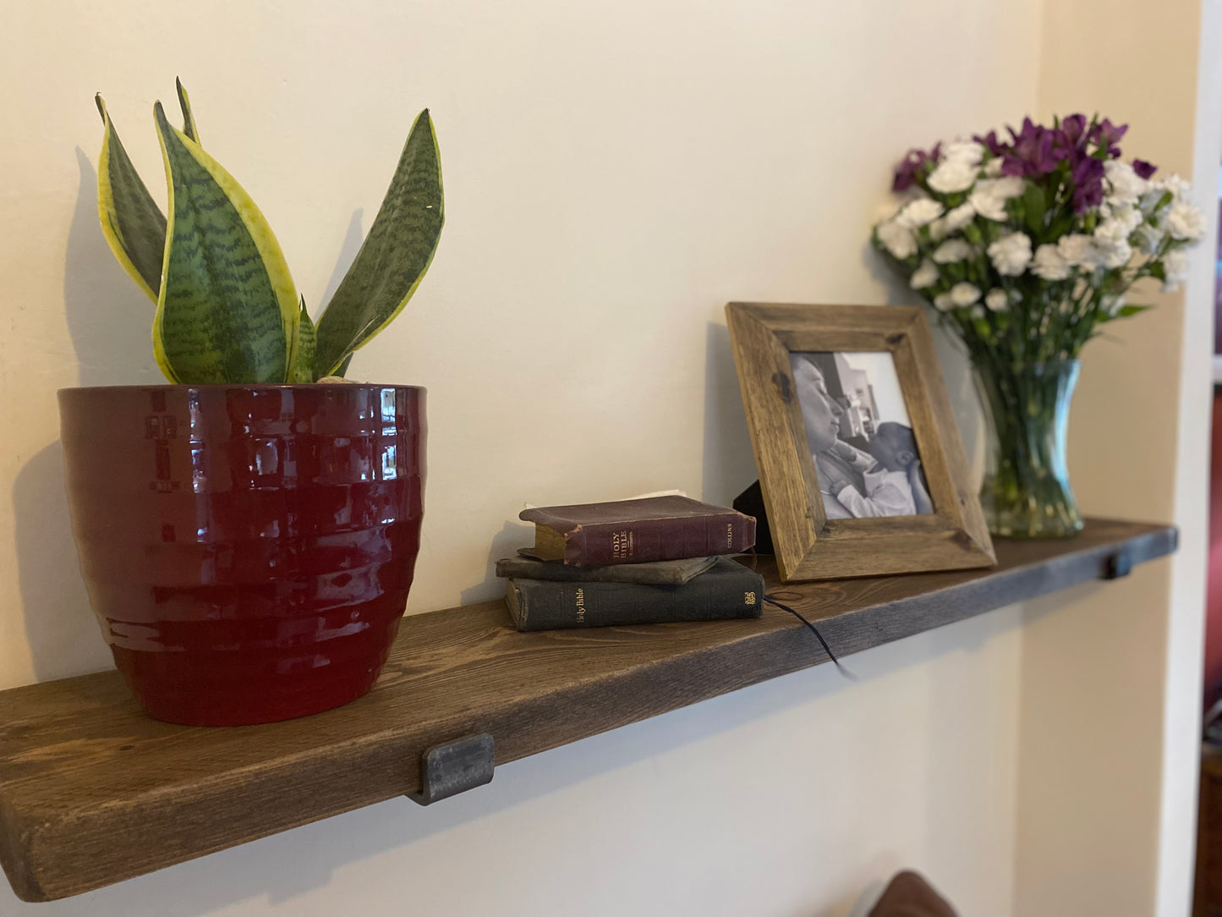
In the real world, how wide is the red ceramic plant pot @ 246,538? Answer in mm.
about 172mm
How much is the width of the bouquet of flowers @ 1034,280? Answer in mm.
about 277mm
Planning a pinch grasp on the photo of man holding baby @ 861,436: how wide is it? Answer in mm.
about 84mm
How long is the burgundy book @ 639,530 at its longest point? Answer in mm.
about 137mm
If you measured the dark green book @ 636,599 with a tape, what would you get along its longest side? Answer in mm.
about 160mm
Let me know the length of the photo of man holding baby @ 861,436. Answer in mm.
about 140mm
